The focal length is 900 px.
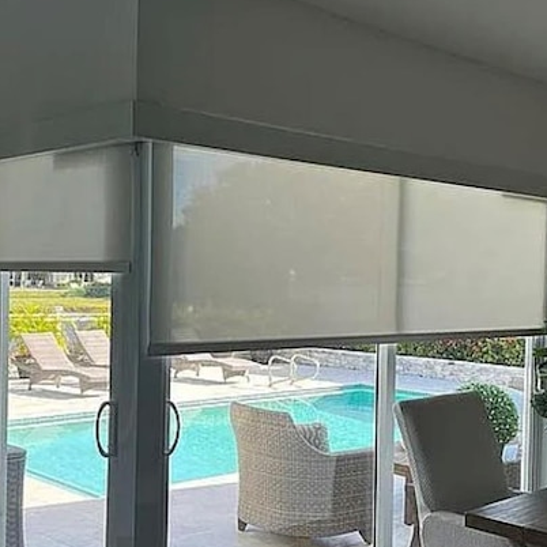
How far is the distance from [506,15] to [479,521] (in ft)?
5.58

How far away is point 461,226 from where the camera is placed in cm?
380

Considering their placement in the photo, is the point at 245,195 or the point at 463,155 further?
the point at 463,155

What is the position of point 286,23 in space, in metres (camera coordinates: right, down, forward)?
(0.04, -0.83, 3.02)

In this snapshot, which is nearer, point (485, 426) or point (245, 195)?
point (245, 195)

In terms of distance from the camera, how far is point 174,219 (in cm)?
275

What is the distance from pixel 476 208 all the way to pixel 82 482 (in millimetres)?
1997

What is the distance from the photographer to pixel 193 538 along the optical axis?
3.04 metres

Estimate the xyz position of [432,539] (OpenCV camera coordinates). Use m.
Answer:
(0.56, 0.94, 3.16)

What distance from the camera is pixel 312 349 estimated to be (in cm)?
328

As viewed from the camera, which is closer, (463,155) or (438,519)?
(438,519)

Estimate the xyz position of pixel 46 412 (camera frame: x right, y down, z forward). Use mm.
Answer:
(-817, 503, 3210)

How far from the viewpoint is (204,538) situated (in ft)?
10.1

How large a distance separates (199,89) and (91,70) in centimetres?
34

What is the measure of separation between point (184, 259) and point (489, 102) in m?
1.78

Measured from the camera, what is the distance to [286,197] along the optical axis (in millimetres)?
3048

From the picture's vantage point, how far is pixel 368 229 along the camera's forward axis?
3.37m

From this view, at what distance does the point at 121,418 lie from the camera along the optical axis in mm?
2772

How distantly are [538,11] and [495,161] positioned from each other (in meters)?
0.91

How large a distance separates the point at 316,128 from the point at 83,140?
812 millimetres

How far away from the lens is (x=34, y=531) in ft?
10.8
